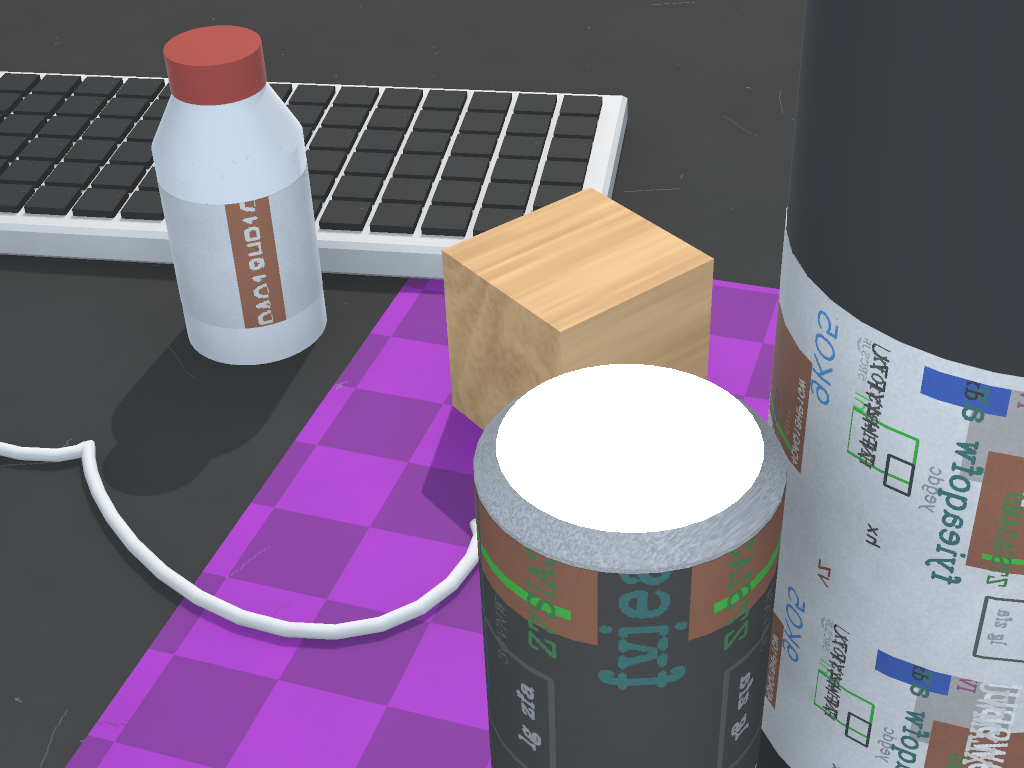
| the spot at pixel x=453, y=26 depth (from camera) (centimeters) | 72 |
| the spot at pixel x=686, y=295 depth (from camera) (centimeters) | 44 |
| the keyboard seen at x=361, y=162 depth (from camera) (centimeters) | 58 |
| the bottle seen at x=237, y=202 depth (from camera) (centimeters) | 47 |
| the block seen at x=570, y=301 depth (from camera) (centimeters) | 42 |
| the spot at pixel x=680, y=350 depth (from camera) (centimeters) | 45 |
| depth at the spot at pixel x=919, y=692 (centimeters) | 27 |
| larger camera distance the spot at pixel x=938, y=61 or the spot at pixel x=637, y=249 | spot at pixel x=637, y=249 |
